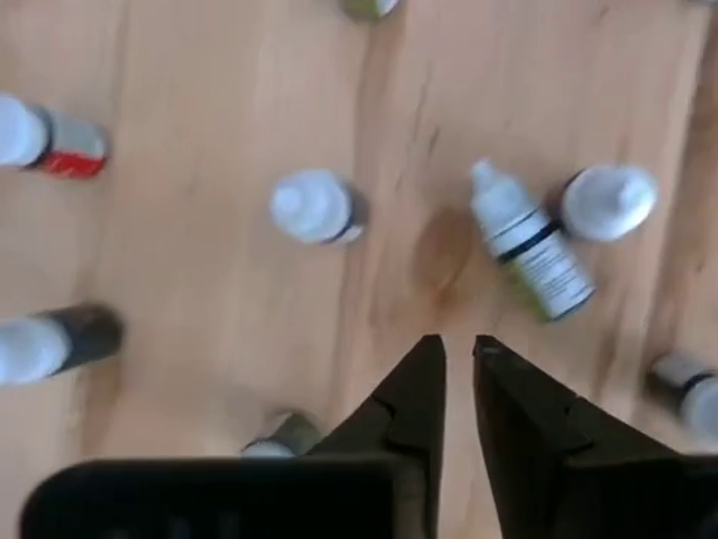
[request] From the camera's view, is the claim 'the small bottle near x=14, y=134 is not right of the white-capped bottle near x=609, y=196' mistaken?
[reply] No.
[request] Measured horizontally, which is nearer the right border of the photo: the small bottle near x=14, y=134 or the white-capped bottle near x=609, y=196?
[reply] The white-capped bottle.
